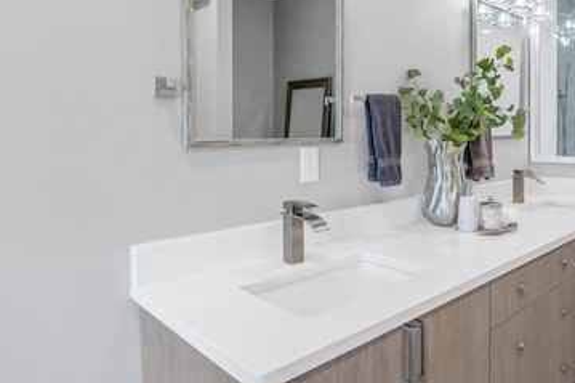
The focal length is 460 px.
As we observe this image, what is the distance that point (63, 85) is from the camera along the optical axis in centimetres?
110

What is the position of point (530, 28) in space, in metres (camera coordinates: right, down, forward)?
(1.42, -0.95, 2.44)

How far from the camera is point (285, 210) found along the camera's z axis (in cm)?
139

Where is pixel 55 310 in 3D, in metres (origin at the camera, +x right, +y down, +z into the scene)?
(-0.50, 0.25, 1.14)

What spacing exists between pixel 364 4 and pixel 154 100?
0.86 m

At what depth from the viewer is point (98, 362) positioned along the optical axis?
121 cm

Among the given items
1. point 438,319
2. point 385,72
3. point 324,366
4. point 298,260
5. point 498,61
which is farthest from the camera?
point 498,61

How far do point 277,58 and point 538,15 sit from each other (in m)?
1.77

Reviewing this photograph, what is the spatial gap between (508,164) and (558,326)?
1.08 m

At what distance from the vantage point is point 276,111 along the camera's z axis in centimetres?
145

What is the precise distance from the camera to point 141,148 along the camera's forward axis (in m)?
1.21

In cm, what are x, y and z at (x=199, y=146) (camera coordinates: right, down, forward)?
(-23, -13, 130)

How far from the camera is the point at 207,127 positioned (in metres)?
1.30

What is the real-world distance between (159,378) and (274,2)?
1.07 metres

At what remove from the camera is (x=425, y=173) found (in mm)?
1941

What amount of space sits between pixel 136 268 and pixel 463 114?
1258 mm

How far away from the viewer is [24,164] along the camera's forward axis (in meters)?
1.07

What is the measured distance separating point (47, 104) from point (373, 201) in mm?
1105

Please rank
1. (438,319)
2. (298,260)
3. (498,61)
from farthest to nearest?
1. (498,61)
2. (298,260)
3. (438,319)

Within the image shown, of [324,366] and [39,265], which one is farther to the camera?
[39,265]

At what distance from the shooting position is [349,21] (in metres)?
1.58

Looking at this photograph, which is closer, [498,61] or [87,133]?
[87,133]
